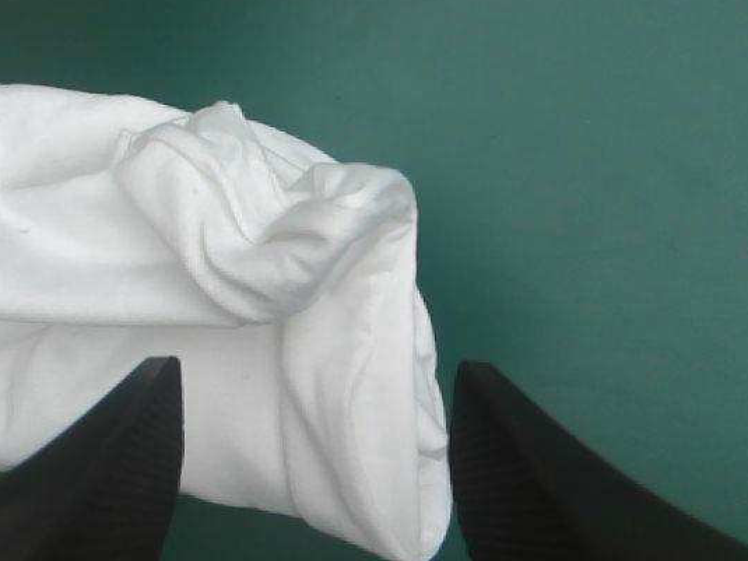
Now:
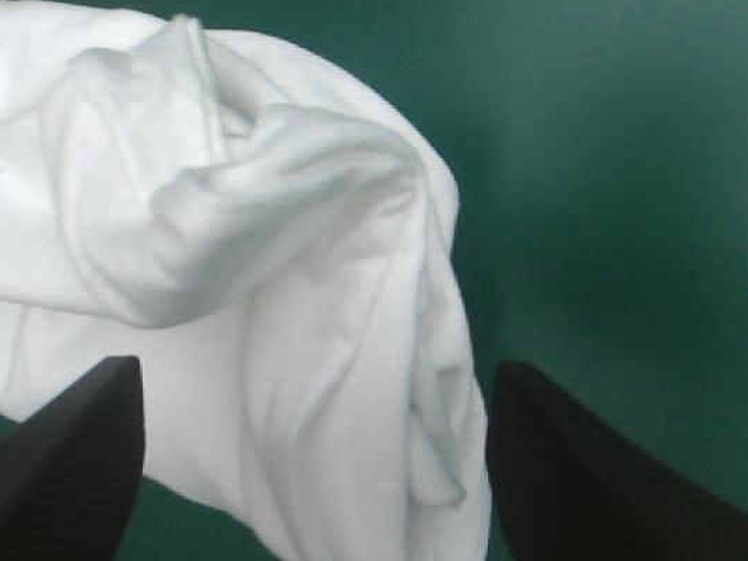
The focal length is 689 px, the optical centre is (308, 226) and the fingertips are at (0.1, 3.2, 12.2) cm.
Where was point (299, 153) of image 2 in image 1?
[380, 185]
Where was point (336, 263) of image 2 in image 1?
[354, 279]
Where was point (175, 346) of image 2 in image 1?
[209, 359]
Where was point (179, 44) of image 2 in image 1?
[237, 121]
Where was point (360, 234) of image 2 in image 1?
[372, 256]
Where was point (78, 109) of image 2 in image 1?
[181, 167]
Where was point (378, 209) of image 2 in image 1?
[387, 237]
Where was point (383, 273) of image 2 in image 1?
[390, 284]
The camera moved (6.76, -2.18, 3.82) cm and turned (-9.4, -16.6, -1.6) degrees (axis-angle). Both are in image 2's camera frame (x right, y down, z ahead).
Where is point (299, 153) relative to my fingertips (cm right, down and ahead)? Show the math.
In image 1: (380, 185)
Lens distortion: small
Corrected for the turn = (380, 185) rotated by (9.4, 16.6, 1.6) degrees = (602, 66)
Disparity in x = 602 − 299 = 303 px
Pixels from centre = 602 − 308 = 294 px
Depth = (focal length × move right − pixels from centre × move ahead) ÷ disparity = (689 × 6.76 − 294 × 3.82) ÷ 303 = (4657.64 − 1123.08) ÷ 303 = 3534.56 ÷ 303 = 11.7 cm
Right of the camera = (x − centre x) × depth ÷ focal length = (299 − 308) × 11.7 ÷ 689 = -0.2 cm
Down from the camera = (y − centre y) × depth ÷ focal length = (153 − 226) × 11.7 ÷ 689 = -1.2 cm
From the fingertips = (right, down, depth) − fingertips = (-0.2, -1.2, 11.7) − (0.1, 3.2, 12.2) = (-0.3, -4.4, -0.5) cm
Would closing now pinch that exact spot? no
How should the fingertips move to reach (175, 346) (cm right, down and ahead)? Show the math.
In image 1: (209, 359)
Lens distortion: small
Corrected for the turn = (209, 359) rotated by (9.4, 16.6, 1.6) degrees = (408, 244)
Disparity in x = 408 − 175 = 233 px
Pixels from centre = 408 − 308 = 100 px
Depth = (focal length × move right − pixels from centre × move ahead) ÷ disparity = (689 × 6.76 − 100 × 3.82) ÷ 233 = (4657.64 − 382) ÷ 233 = 4275.64 ÷ 233 = 18.4 cm
Right of the camera = (x − centre x) × depth ÷ focal length = (175 − 308) × 18.4 ÷ 689 = -3.6 cm
Down from the camera = (y − centre y) × depth ÷ focal length = (346 − 226) × 18.4 ÷ 689 = 3.2 cm
From the fingertips = (right, down, depth) − fingertips = (-3.6, 3.2, 18.4) − (0.1, 3.2, 12.2) = (-3.7, 0.0, 6.2) cm
Would closing now pinch that exact spot? no
